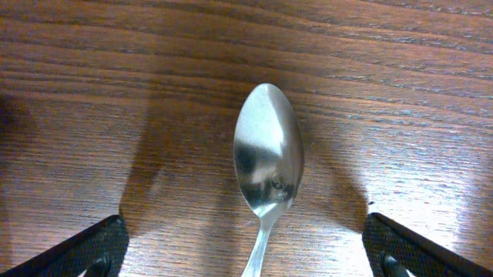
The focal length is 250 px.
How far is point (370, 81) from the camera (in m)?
0.084
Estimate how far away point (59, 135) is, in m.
0.087
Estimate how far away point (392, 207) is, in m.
0.097
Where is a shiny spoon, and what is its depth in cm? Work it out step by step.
Position in the image: (269, 156)
Endpoints: (238, 181), (301, 177)
Size in the image = √((301 − 238)² + (181 − 177)²) = 63 px
Physical size ≈ 2.3 cm
Depth = focal length × physical size / size in the image = 250 × 2.3 / 63 = 9.1 cm
